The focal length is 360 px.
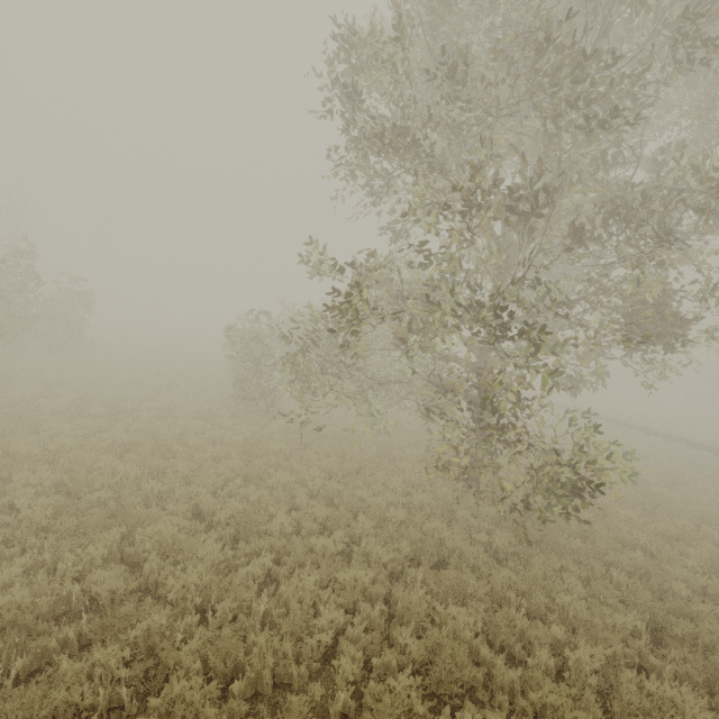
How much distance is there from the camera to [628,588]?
6977 mm

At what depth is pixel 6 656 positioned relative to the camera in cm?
414

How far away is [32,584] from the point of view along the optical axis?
210 inches

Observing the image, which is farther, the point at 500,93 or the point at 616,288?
the point at 616,288

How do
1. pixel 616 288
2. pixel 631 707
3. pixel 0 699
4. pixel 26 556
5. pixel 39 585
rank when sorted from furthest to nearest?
pixel 616 288
pixel 26 556
pixel 39 585
pixel 631 707
pixel 0 699

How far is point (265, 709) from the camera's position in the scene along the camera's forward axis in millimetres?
4293

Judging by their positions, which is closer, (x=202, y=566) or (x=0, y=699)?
(x=0, y=699)

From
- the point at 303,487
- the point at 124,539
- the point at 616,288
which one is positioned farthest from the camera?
the point at 303,487

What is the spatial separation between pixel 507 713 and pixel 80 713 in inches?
200

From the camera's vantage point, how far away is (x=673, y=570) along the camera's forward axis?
777 centimetres

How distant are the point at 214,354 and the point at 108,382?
14.4 metres

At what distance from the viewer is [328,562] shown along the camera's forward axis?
22.3 feet

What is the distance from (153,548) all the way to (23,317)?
15410 mm

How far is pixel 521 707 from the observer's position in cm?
464

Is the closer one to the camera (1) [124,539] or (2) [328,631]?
(2) [328,631]

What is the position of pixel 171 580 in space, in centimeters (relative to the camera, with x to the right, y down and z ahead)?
(-273, 320, 521)

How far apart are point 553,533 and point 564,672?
3433mm

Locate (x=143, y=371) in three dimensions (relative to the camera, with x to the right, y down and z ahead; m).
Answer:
(-11.64, 0.63, 19.34)

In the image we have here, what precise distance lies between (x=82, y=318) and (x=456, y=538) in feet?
76.7

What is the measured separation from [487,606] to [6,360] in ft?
69.3
